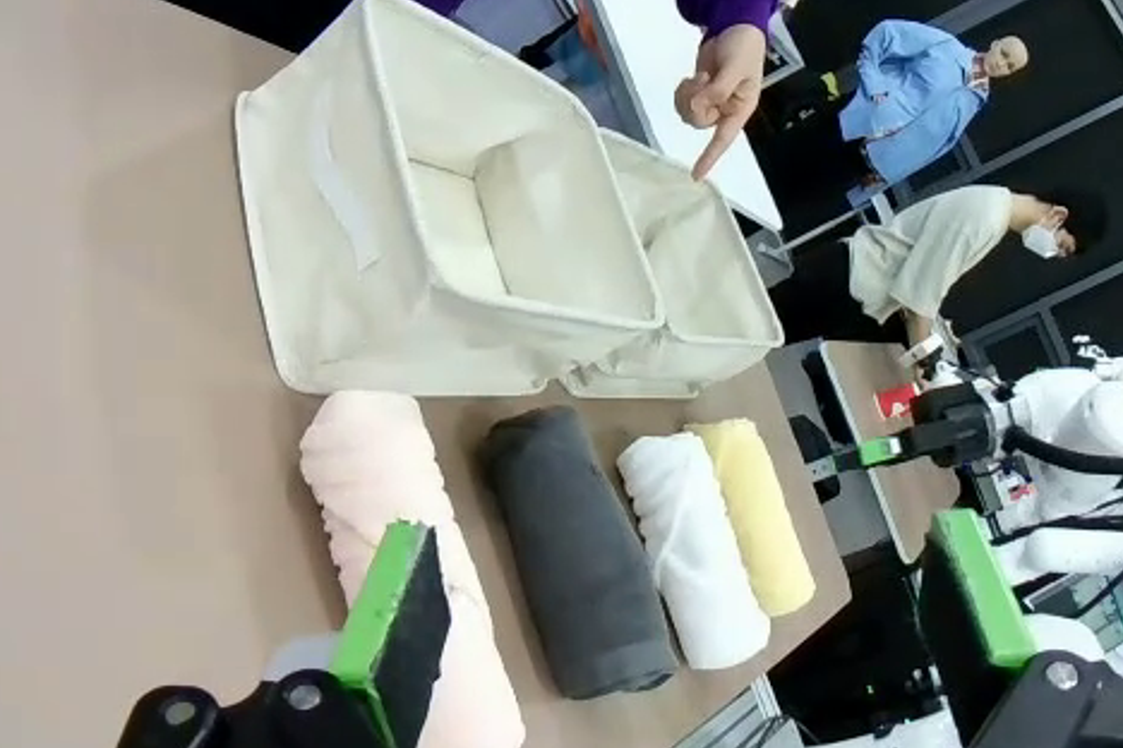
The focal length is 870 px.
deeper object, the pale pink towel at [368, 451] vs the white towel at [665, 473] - the white towel
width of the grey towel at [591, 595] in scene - 8.6 centimetres
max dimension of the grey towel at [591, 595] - 20.1 centimetres
